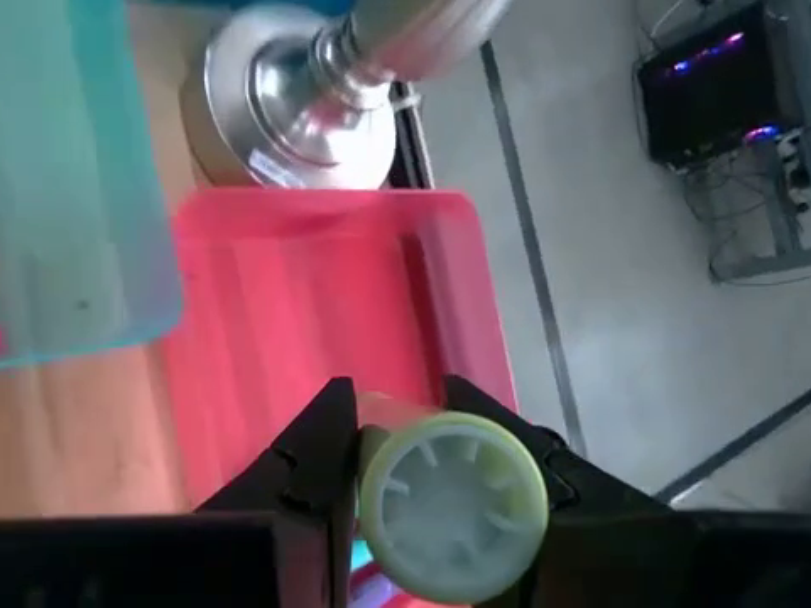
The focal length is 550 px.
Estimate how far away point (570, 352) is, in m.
1.801
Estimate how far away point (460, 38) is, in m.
0.224
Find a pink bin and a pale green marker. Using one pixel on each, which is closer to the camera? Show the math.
Pink bin: at (304, 304), depth: about 32.6 cm
Pale green marker: at (451, 505), depth: about 6.2 cm
Depths: 6.2 < 32.6
Answer: pale green marker
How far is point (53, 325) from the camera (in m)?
0.251
